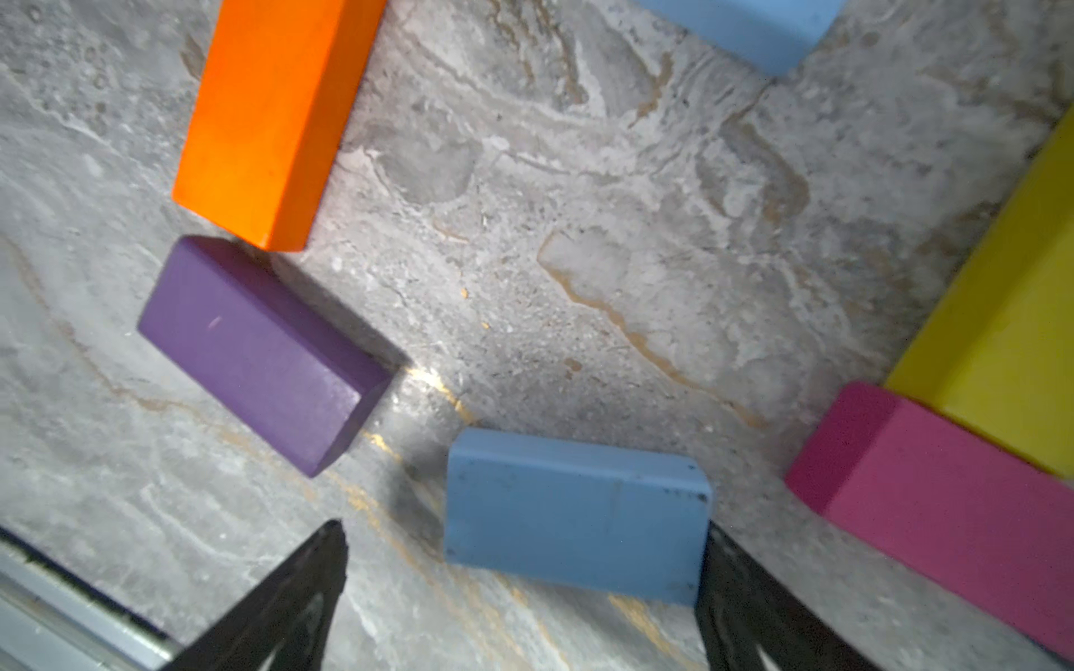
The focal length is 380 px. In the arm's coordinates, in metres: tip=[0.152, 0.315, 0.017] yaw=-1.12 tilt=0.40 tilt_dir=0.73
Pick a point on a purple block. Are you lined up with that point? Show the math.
Purple block: at (262, 354)
Where the gripper would land: (522, 543)
Gap right in the image: about -0.065 m
Gap up in the image: about 0.044 m
Image right, in the arm's axes = (cos(yaw), sin(yaw)) = (cos(-1.12), sin(-1.12)) = (0.436, -0.900)
Image up, in the arm's axes = (-sin(yaw), cos(yaw)) = (0.900, 0.436)
Move = gap right * image right + gap up * image up = -0.065 * (0.436, -0.900) + 0.044 * (0.900, 0.436) = (0.011, 0.078) m
Goal = tip + move = (0.152, 0.315) + (0.011, 0.078) = (0.163, 0.393) m
Distance to move = sqrt(0.011^2 + 0.078^2) = 0.079 m
Lined up (within 0.02 m)? 0.079 >= 0.02, so no
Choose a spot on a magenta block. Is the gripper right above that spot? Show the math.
Magenta block: at (941, 523)
Where the gripper would land: (522, 543)
Gap right in the image: about 0.086 m
Gap up in the image: about 0.015 m
Image right, in the arm's axes = (cos(yaw), sin(yaw)) = (cos(-1.12), sin(-1.12)) = (0.436, -0.900)
Image up, in the arm's axes = (-sin(yaw), cos(yaw)) = (0.900, 0.436)
Move = gap right * image right + gap up * image up = 0.086 * (0.436, -0.900) + 0.015 * (0.900, 0.436) = (0.051, -0.071) m
Goal = tip + move = (0.152, 0.315) + (0.051, -0.071) = (0.203, 0.244) m
Distance to move = sqrt(0.051^2 + (-0.071)^2) = 0.087 m
Lined up (within 0.02 m)? 0.087 >= 0.02, so no
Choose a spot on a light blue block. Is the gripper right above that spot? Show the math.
Light blue block: at (580, 518)
Where the gripper would land: (522, 543)
Gap right in the image: about 0.014 m
Gap up in the image: about 0.011 m
Image right, in the arm's axes = (cos(yaw), sin(yaw)) = (cos(-1.12), sin(-1.12)) = (0.436, -0.900)
Image up, in the arm's axes = (-sin(yaw), cos(yaw)) = (0.900, 0.436)
Move = gap right * image right + gap up * image up = 0.014 * (0.436, -0.900) + 0.011 * (0.900, 0.436) = (0.016, -0.008) m
Goal = tip + move = (0.152, 0.315) + (0.016, -0.008) = (0.168, 0.307) m
Distance to move = sqrt(0.016^2 + (-0.008)^2) = 0.018 m
Lined up (within 0.02 m)? 0.018 < 0.02, so yes
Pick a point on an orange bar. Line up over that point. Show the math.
Orange bar: at (273, 116)
Where the gripper would land: (522, 543)
Gap right in the image: about -0.058 m
Gap up in the image: about 0.097 m
Image right, in the arm's axes = (cos(yaw), sin(yaw)) = (cos(-1.12), sin(-1.12)) = (0.436, -0.900)
Image up, in the arm's axes = (-sin(yaw), cos(yaw)) = (0.900, 0.436)
Move = gap right * image right + gap up * image up = -0.058 * (0.436, -0.900) + 0.097 * (0.900, 0.436) = (0.062, 0.094) m
Goal = tip + move = (0.152, 0.315) + (0.062, 0.094) = (0.214, 0.409) m
Distance to move = sqrt(0.062^2 + 0.094^2) = 0.113 m
Lined up to begin with (within 0.02 m)? 0.113 >= 0.02, so no
